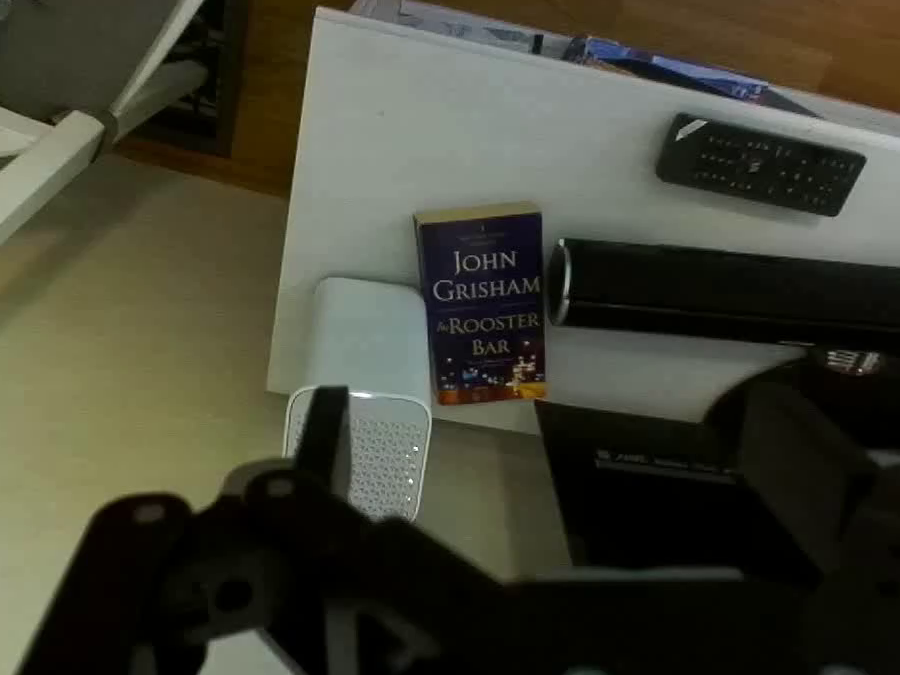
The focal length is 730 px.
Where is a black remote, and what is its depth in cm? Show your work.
Position in the image: (760, 165)
Endpoints: (662, 145), (852, 188)
Size in the image = sqrt((852 - 662)^2 + (188 - 145)^2) = 195 px
Actual size: about 16.7 cm
Depth = focal length * actual size / size in the image = 730 * 16.7 / 195 = 62.5 cm
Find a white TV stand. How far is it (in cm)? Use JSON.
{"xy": [387, 108], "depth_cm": 60.0}
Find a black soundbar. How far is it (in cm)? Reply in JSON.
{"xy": [798, 293], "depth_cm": 61.8}
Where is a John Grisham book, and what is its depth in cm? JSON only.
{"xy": [483, 303], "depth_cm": 66.9}
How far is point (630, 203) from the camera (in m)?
0.638
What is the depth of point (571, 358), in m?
0.721
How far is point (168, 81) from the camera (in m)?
0.945
